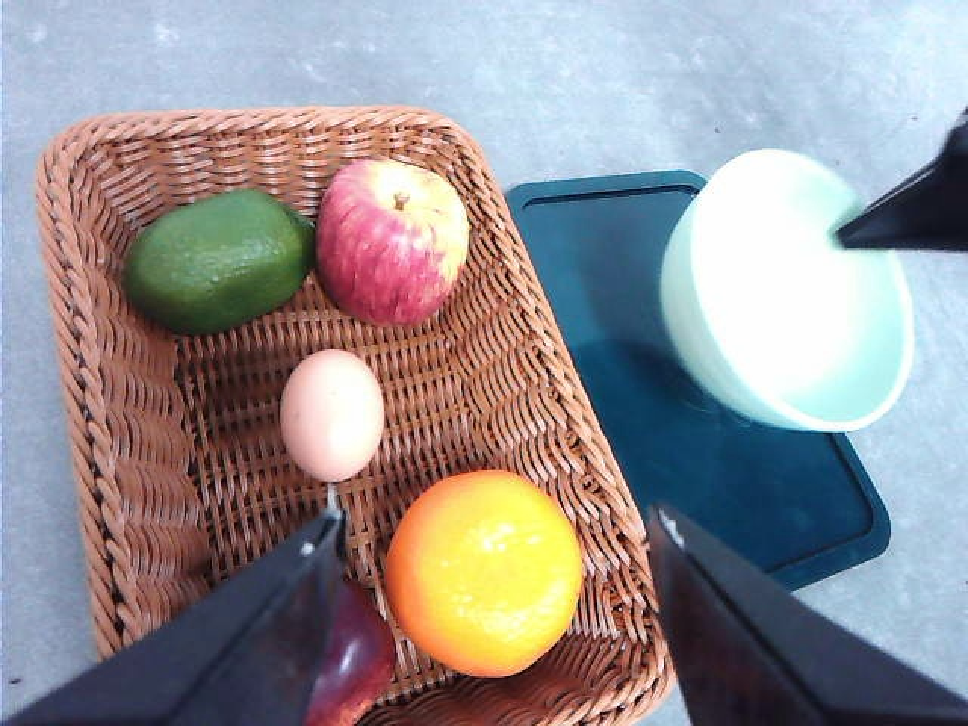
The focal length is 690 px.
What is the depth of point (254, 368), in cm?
32.3
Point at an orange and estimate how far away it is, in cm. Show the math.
Position in the image: (486, 555)
Edges: (406, 513), (563, 631)
Apparent size = sqrt((563 - 406)**2 + (631 - 513)**2) = 196 px
Physical size ~ 7.4 cm
Distance from the camera = focal length * physical size / apparent size = 690 * 7.4 / 196 = 26.1 cm
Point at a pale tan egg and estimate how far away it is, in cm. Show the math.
Position in the image: (330, 412)
Edges: (331, 350), (331, 481)
Apparent size = 481 - 350 = 131 px
Physical size ~ 5.7 cm
Distance from the camera = focal length * physical size / apparent size = 690 * 5.7 / 131 = 30.0 cm
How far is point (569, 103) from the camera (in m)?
0.49
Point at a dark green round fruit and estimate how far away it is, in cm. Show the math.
Position in the image: (227, 256)
Edges: (128, 296), (312, 227)
Apparent size = sqrt((312 - 128)**2 + (296 - 227)**2) = 197 px
Physical size ~ 8.2 cm
Distance from the camera = focal length * physical size / apparent size = 690 * 8.2 / 197 = 28.7 cm
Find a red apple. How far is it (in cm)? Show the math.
Position in the image: (390, 227)
Edges: (392, 161), (392, 324)
Apparent size = 324 - 161 = 163 px
Physical size ~ 7.6 cm
Distance from the camera = focal length * physical size / apparent size = 690 * 7.6 / 163 = 32.2 cm
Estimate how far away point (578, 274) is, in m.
0.42
